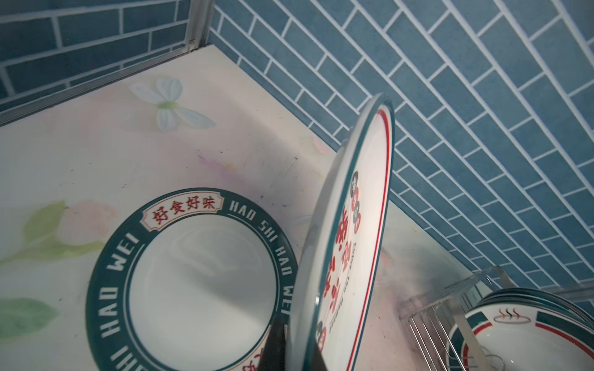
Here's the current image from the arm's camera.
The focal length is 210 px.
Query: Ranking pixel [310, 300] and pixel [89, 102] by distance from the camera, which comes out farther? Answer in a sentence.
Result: Of pixel [310, 300] and pixel [89, 102], the one farther from the camera is pixel [89, 102].
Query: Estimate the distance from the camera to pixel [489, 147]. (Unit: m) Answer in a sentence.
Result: From the lens, pixel [489, 147] is about 0.446 meters away.
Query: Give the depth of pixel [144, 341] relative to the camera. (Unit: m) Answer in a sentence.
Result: As far as I can tell, pixel [144, 341] is 0.178 meters from the camera.
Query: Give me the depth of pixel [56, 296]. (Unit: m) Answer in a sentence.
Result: The z-distance from the camera to pixel [56, 296] is 0.167 meters.
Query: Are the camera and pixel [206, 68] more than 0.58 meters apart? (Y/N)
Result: N
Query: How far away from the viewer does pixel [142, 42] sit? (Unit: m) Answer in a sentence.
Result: From where the picture was taken, pixel [142, 42] is about 0.359 meters away.
